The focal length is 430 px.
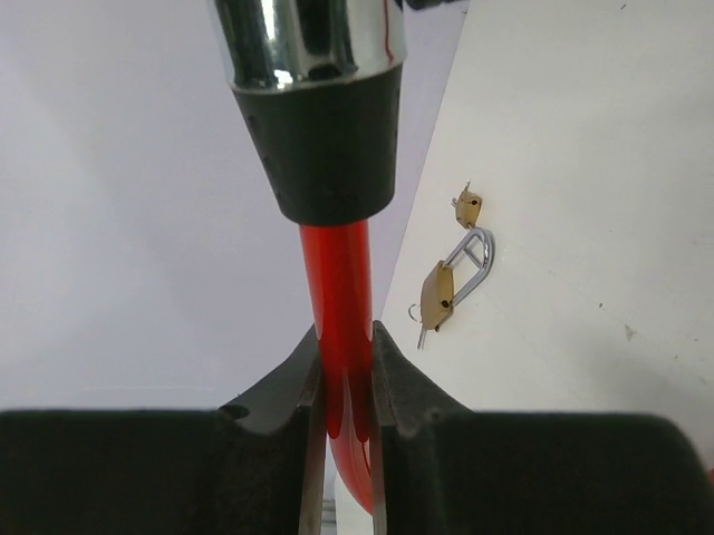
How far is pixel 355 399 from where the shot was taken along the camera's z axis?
10.5 centimetres

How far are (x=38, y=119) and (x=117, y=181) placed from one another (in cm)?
10.7

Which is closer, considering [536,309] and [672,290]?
[672,290]

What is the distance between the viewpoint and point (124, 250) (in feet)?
1.94

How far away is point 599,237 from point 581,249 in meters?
0.01

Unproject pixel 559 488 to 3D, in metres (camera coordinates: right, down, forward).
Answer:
(0.014, 0.015, 0.031)

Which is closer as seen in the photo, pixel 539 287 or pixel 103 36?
pixel 539 287

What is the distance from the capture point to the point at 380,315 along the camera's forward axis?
0.67m

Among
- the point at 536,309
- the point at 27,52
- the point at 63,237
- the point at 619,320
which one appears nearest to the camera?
the point at 619,320

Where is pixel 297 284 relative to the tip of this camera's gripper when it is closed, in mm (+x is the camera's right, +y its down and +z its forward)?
(-88, -3, 490)

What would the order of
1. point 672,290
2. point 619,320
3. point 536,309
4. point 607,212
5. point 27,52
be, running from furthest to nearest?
point 27,52
point 536,309
point 607,212
point 619,320
point 672,290

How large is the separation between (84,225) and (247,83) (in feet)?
2.06

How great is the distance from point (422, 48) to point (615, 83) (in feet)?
1.16

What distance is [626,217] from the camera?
0.22 m

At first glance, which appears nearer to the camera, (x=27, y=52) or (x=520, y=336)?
(x=520, y=336)

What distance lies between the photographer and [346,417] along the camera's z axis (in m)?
0.11

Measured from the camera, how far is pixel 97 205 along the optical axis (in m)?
0.56

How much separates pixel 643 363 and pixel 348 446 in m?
0.15

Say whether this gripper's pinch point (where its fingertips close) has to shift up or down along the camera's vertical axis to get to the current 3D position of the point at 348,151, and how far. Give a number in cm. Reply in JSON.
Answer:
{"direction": "up", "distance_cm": 3.6}

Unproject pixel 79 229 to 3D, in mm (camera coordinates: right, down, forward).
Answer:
(-372, -60, 571)

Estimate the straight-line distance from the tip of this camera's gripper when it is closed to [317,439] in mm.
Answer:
64

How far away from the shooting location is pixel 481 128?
0.42 meters

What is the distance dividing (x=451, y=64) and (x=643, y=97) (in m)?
0.38

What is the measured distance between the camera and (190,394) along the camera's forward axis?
0.69m

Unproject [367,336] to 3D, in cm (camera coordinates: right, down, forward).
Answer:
(0.2, 1.4, 9.6)

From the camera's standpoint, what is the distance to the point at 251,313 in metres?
0.65

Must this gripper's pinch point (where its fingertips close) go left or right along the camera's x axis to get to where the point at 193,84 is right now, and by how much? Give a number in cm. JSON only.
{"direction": "left", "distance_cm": 20.0}
